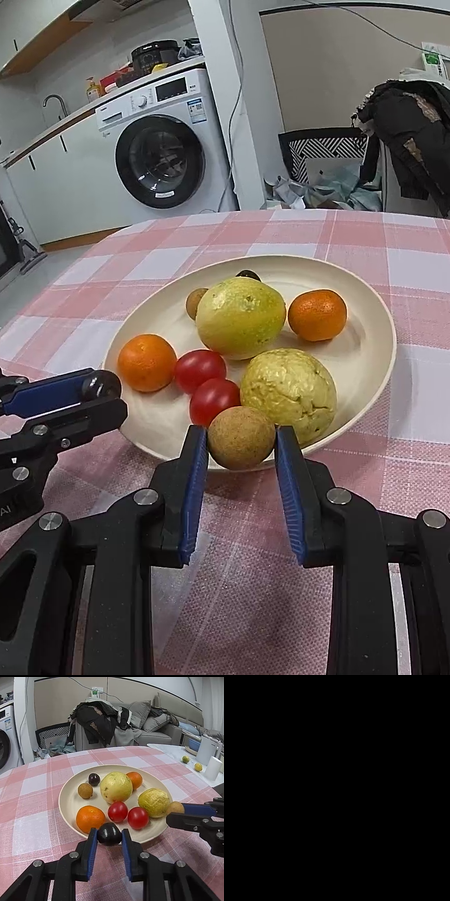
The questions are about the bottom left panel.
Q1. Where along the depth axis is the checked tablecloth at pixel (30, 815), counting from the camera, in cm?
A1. Its depth is about 18.8 centimetres.

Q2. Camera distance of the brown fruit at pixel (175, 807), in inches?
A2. That's 5.2 inches.

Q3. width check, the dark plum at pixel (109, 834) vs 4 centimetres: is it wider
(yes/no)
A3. no

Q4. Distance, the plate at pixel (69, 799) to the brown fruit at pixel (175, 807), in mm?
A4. roughly 169 millimetres

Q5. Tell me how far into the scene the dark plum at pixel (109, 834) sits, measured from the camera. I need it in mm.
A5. Estimated at 111 millimetres.

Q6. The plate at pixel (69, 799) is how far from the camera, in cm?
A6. That's 20.8 centimetres.

